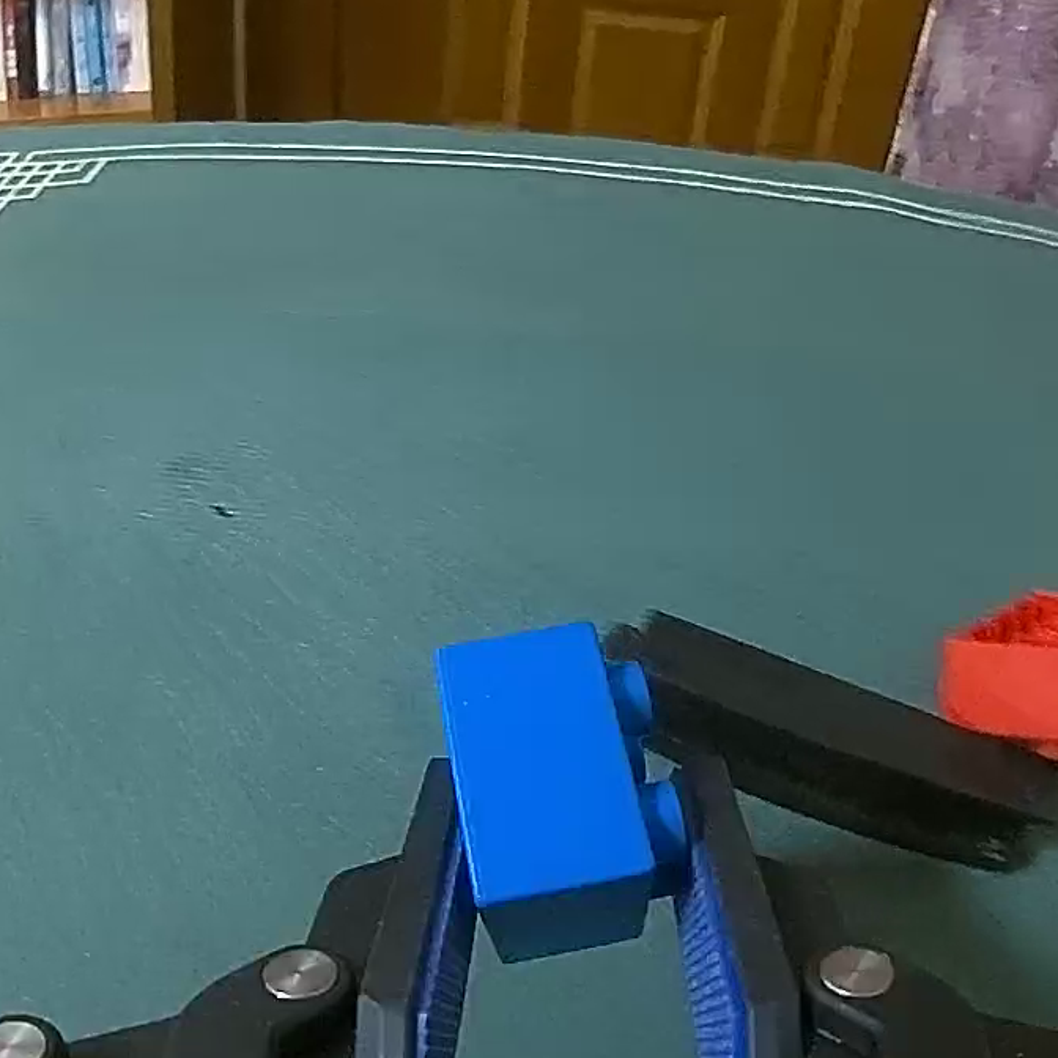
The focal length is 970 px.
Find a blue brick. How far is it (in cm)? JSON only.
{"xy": [543, 783], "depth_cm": 10.0}
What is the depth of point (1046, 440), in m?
0.31
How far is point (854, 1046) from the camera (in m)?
0.07
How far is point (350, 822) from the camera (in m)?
0.18
